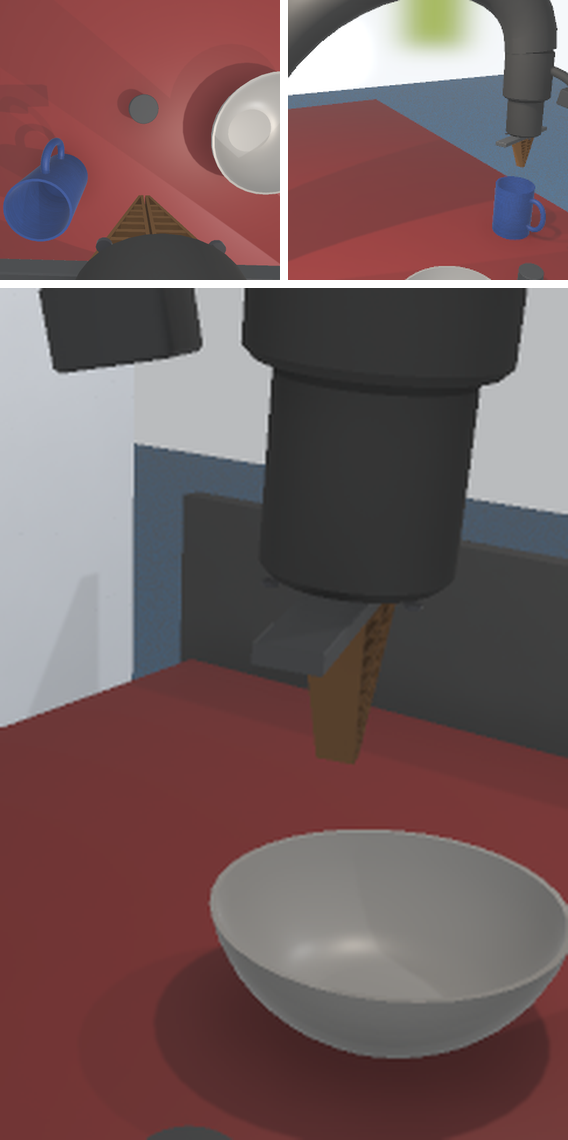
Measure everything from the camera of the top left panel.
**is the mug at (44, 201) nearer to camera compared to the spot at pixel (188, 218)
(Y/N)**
Y

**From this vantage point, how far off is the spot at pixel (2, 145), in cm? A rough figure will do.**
It's 30 cm away.

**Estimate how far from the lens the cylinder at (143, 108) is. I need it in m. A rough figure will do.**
Roughly 0.28 m.

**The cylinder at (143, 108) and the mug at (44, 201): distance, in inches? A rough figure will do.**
I get 8 in.

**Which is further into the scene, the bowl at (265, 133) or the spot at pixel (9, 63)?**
The bowl at (265, 133), I'd say.

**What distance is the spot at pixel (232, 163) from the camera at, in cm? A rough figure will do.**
The spot at pixel (232, 163) sits about 32 cm away.

